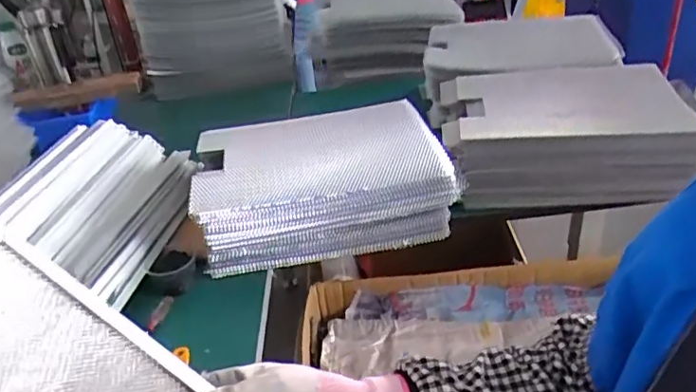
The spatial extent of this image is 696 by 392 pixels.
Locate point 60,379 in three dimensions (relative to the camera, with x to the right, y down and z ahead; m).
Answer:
(-0.180, 0.114, 0.348)

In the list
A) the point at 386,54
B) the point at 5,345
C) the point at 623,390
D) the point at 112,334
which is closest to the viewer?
the point at 623,390

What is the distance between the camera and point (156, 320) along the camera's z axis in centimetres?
71.0

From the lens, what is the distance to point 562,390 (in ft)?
1.393

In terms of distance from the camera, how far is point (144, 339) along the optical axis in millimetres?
402

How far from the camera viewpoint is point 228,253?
2.461 feet

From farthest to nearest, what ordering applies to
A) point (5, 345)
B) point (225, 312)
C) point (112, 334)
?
point (225, 312) > point (112, 334) > point (5, 345)

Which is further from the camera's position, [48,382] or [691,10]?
[691,10]

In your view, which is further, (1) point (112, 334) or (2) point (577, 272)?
(2) point (577, 272)

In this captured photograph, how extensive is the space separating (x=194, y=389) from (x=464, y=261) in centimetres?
103.3

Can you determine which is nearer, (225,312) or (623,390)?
(623,390)

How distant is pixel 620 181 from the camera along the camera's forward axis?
2.481 feet

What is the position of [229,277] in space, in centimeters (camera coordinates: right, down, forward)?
(-16.5, 11.4, 77.6)

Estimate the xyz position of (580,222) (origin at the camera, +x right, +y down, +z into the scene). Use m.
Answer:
(0.388, 0.044, 0.923)

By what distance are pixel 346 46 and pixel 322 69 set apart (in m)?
0.209

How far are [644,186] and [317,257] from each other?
1.508ft

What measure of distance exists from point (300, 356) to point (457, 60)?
60.6 cm

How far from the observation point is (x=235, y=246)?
0.741m

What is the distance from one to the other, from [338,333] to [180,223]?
11.56 inches

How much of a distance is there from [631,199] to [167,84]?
3.282 ft

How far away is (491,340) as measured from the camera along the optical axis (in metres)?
0.857

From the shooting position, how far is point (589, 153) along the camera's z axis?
75.1 cm

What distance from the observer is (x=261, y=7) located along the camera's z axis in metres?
1.150
